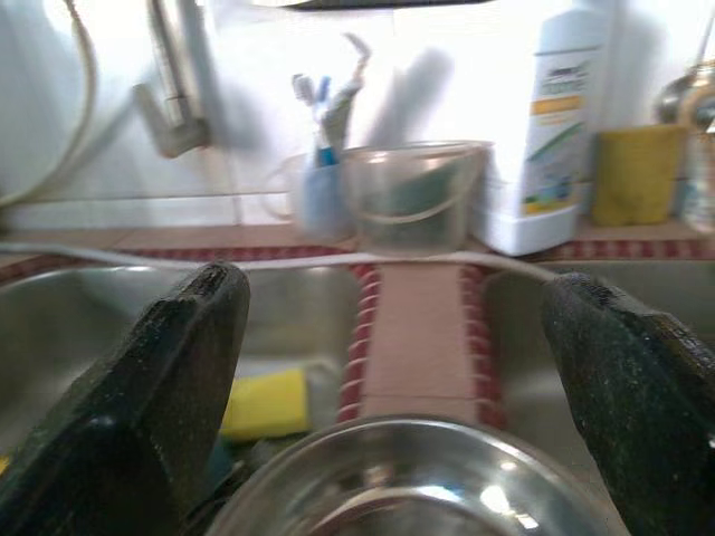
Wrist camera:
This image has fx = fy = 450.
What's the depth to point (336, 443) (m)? About 0.205 m from the camera.
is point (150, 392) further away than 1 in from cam Yep.
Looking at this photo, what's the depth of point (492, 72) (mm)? I'd say 361 mm.
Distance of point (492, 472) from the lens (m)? Somewhere near 0.197 m.
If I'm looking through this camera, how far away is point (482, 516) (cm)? Roughly 19.0 cm.
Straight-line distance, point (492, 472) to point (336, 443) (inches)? Somewhere around 2.8 in.
